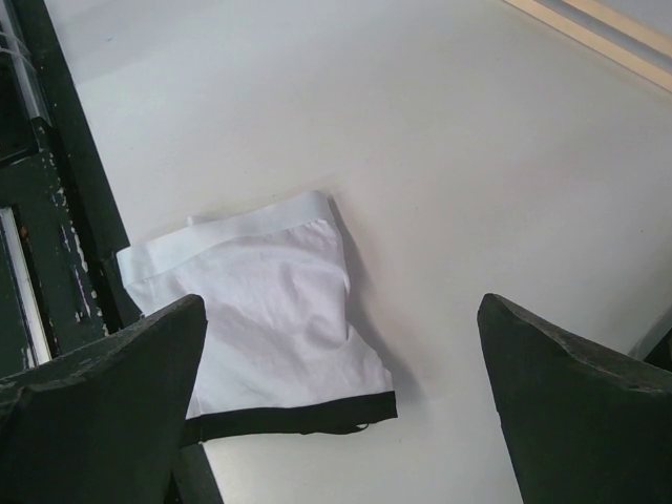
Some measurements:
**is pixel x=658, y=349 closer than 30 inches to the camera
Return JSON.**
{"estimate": true}

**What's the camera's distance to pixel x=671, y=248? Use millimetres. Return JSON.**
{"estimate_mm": 383}

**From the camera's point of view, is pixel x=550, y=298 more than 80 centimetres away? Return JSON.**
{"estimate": false}

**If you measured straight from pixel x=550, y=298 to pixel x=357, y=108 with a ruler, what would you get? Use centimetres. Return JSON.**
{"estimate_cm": 25.0}

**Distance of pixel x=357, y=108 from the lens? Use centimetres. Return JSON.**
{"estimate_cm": 44.5}

